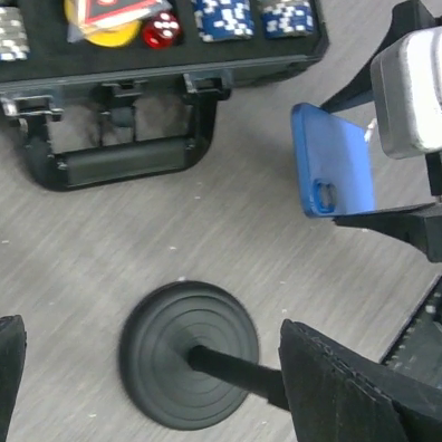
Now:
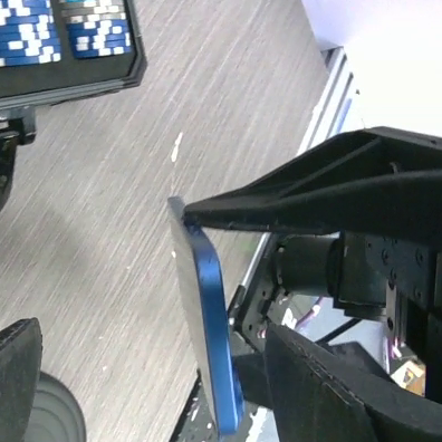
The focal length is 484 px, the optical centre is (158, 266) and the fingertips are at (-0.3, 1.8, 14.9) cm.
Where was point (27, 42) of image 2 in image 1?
[227, 21]
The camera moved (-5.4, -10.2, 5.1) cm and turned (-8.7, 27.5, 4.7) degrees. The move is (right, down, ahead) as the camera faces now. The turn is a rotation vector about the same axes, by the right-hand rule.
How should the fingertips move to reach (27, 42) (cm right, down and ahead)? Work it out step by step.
In image 1: (227, 21)
Lens distortion: small
With the camera's turn undone = (227, 21) rotated by (8.7, -27.5, -4.7) degrees = (-46, -96)
Disparity in y = -96 - 42 = -138 px
Pixels from centre = -96 - 266 = -362 px
Depth = (focal length × move down - pixels from centre × move ahead) / disparity = (484 × (-10.2) - (-362) × 5.1) / (-138) = (-4936.8 - (-1846.2)) / (-138) = -3090.6 / (-138) = 22.4 cm
Right of the camera = (x - centre x) × depth / focal length = (27 - 158) × 22.4 / 484 = -6.1 cm
Down from the camera = (y - centre y) × depth / focal length = (42 - 266) × 22.4 / 484 = -10.4 cm
Offset = (right, down, depth) - fingertips = (-6.1, -10.4, 22.4) - (-0.3, 1.8, 14.9) = (-5.8, -12.2, 7.5) cm
If I closed now, would that point be between the fingertips? no
